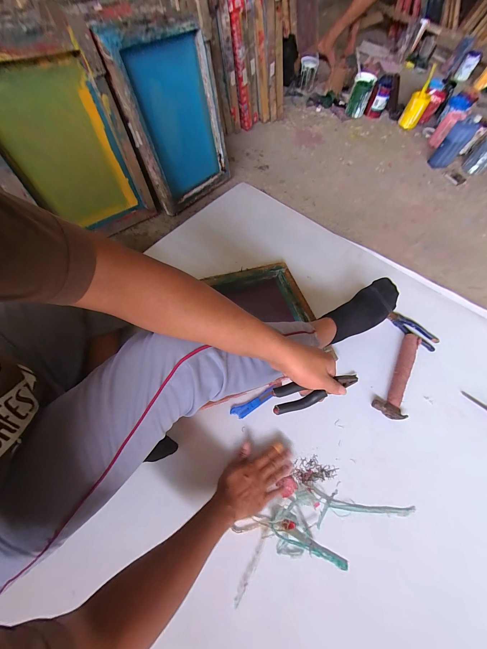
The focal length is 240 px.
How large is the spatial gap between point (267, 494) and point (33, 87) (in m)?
1.077

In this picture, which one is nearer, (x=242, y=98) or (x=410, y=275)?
(x=410, y=275)

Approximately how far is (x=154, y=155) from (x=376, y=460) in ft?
3.491

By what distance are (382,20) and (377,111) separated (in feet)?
2.837

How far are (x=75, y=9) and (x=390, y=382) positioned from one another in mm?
1170

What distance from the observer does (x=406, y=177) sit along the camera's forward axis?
3.682 ft

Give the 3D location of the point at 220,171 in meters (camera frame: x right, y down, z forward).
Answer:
(-0.094, -0.622, 0.990)

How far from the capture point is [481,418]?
2.093 feet

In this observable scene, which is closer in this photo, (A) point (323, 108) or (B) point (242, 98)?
(B) point (242, 98)

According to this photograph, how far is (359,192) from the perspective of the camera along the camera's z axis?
3.512 feet

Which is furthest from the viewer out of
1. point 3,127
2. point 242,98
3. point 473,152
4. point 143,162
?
point 473,152

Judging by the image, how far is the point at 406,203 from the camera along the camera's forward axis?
103.5 centimetres

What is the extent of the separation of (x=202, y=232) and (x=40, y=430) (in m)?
0.735

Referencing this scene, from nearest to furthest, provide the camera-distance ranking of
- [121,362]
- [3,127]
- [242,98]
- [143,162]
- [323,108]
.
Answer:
[121,362], [3,127], [143,162], [242,98], [323,108]

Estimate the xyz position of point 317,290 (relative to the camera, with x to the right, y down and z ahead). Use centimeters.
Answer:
(24.8, -11.3, 81.7)

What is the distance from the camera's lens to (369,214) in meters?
1.020

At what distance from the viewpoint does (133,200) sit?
0.851 meters

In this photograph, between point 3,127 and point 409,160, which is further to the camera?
point 409,160

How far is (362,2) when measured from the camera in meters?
1.169

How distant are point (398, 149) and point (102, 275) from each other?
1566mm

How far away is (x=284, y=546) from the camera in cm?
48.9

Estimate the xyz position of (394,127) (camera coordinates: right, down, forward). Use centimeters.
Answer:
(79.7, -103.5, 128.0)

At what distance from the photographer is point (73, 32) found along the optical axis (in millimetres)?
558
